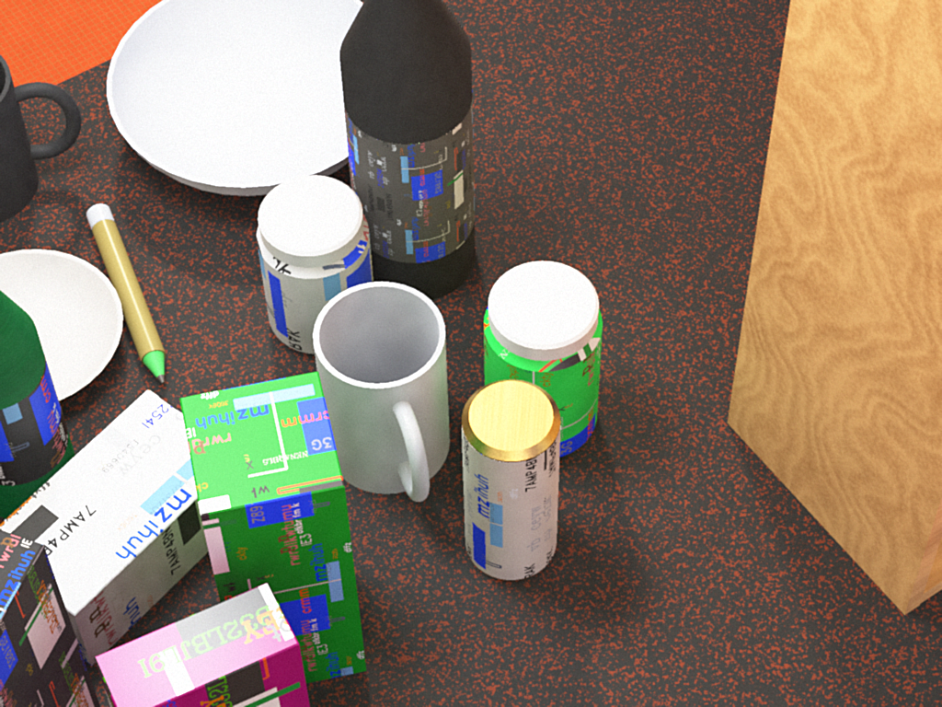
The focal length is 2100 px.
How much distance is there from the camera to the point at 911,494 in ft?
3.689

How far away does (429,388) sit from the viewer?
3.889 feet

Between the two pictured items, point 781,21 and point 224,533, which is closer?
point 224,533

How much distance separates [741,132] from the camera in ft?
4.648

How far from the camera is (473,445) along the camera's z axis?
111.6cm

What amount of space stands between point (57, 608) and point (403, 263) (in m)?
0.355

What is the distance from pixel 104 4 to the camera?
2.414 m

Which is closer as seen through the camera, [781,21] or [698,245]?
[698,245]

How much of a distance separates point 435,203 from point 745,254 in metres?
0.220

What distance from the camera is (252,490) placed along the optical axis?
102.6 cm

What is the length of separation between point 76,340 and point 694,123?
43.7 cm

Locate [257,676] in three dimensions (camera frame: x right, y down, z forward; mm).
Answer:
(-104, 157, 1022)

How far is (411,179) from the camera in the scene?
1.240 m

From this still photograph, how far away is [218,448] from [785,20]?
0.624 metres

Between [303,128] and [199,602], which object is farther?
[303,128]

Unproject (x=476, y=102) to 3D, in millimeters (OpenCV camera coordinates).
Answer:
(4, -171, 1436)

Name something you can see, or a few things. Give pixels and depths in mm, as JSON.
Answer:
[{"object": "mug", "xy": [391, 413], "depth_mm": 1185}, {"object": "jar", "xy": [310, 252], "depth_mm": 1231}]

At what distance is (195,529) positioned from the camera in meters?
1.202
